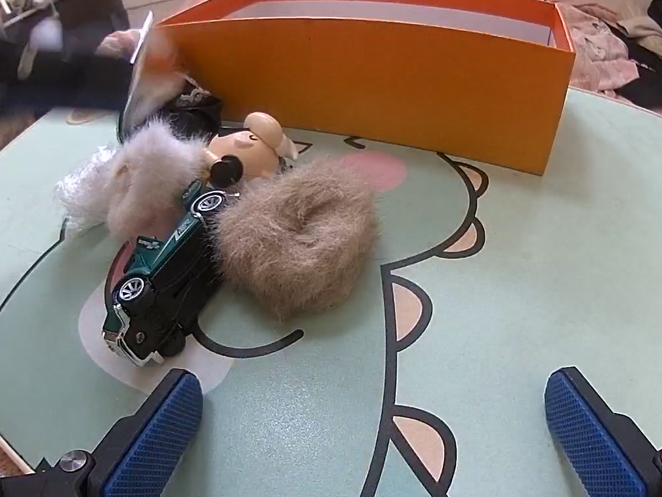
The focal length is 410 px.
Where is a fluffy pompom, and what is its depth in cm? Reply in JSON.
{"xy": [296, 241], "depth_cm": 12.0}
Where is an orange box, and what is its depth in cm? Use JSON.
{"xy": [453, 69], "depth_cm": 16.8}
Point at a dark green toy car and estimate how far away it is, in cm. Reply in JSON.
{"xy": [153, 306], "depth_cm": 11.0}
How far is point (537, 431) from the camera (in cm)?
10.5
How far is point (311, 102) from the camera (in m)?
0.206
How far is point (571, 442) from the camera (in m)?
0.089
